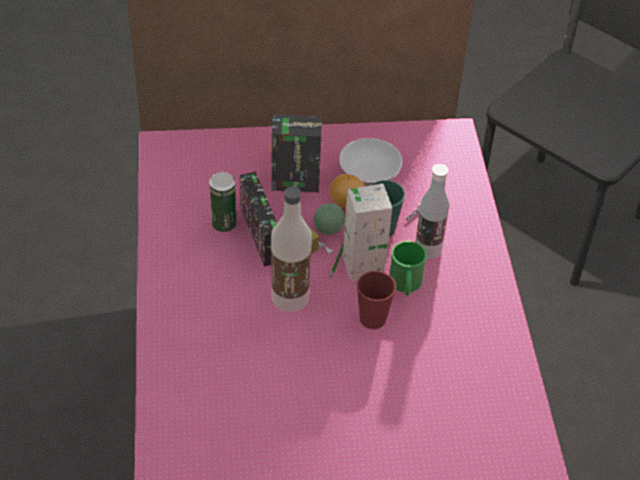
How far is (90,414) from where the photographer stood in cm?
318.9

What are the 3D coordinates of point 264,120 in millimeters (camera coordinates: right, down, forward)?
(-139, -298, 2927)

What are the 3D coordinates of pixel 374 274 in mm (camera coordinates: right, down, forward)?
(106, 67, 2286)

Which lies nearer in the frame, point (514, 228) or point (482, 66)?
point (514, 228)

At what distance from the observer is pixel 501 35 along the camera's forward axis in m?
4.365

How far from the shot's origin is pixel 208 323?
7.589 feet

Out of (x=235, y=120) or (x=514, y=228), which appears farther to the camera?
(x=514, y=228)

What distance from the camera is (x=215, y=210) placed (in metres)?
2.429

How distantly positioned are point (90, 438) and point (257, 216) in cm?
107.2

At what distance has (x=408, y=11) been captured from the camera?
8.916ft

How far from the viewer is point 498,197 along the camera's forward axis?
3.796 m

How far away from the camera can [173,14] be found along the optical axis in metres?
2.662

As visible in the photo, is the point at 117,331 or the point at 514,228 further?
the point at 514,228

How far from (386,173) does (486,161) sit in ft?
3.200

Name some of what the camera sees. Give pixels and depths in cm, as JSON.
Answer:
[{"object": "bottle", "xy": [291, 256], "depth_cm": 221.6}]

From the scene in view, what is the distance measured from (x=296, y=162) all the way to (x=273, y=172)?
0.059 m

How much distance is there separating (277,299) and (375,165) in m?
0.461

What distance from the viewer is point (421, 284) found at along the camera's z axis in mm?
2394
